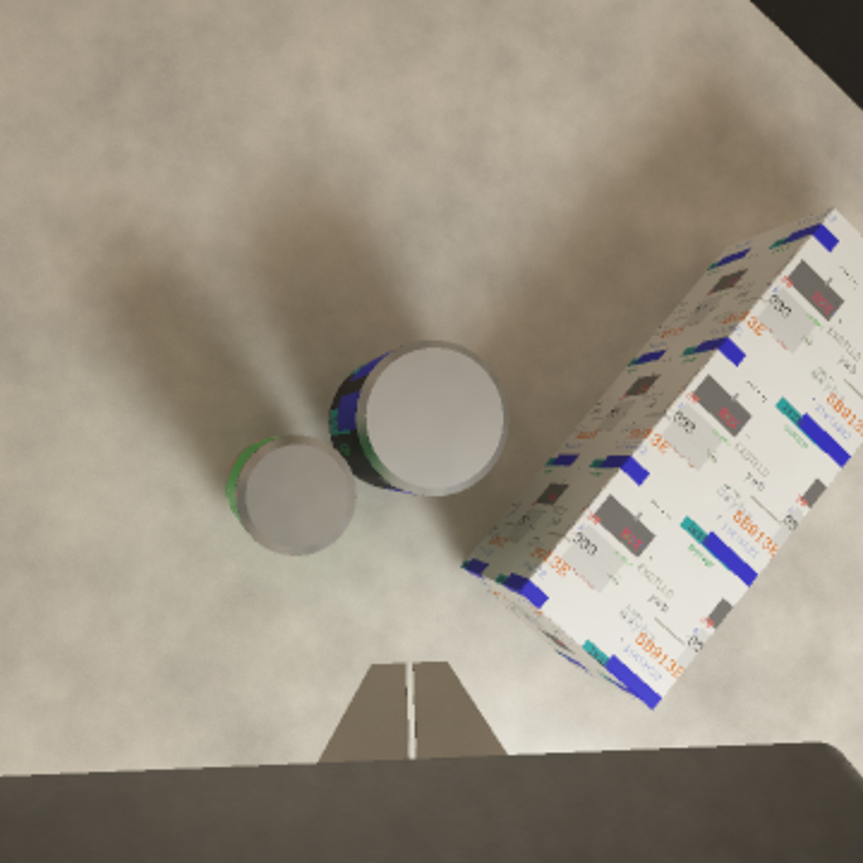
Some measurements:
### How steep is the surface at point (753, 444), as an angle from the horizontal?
Approx. 0 degrees

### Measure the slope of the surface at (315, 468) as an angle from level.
Approx. 0 degrees

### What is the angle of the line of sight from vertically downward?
Approx. 12 degrees

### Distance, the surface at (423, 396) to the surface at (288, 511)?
Approx. 8.6 cm

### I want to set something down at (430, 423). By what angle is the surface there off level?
Approx. 0 degrees

